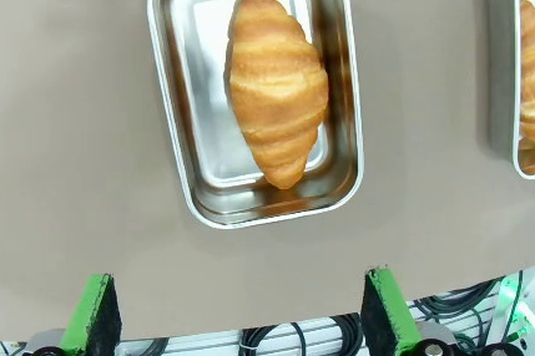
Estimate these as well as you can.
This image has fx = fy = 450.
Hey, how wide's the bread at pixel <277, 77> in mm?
67 mm
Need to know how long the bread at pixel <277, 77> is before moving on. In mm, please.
135 mm
